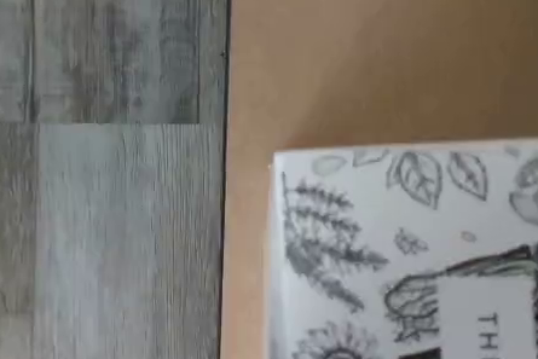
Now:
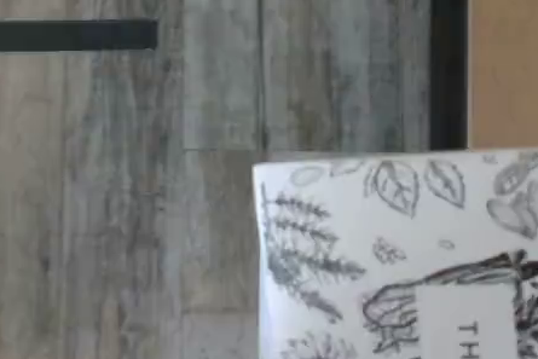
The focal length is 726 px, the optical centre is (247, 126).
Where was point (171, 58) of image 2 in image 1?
out of view
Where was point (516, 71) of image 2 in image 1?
[285, 17]
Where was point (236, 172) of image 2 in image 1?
out of view
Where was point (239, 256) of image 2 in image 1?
out of view
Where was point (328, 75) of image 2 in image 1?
[111, 33]
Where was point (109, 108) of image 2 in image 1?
out of view
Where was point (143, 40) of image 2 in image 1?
out of view
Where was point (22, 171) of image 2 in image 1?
out of view
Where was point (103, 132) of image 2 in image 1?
out of view
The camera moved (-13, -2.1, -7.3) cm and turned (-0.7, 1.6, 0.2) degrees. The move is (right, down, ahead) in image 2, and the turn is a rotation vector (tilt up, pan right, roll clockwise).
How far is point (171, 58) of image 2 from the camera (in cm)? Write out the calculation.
Match in image 1: out of view, so can't triangulate
Estimated depth ≈ 44.5 cm
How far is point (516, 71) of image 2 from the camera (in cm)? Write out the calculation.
Match in image 1: (285, 17)
Lens distortion: small
Without the rotation = (285, 17) rotated by (0.7, -1.6, -0.2) degrees = (264, 8)
Disparity in x = 264 − 516 = -252 px
Pixels from centre = 264 − 247 = 17 px
Depth = (focal length × move right − pixels from centre × move ahead) / disparity = (726 × (-13) − 17 × (-7.3)) / (-252) = (-9438 − (-124.1)) / (-252) = -9313.9 / (-252) = 37.0 cm
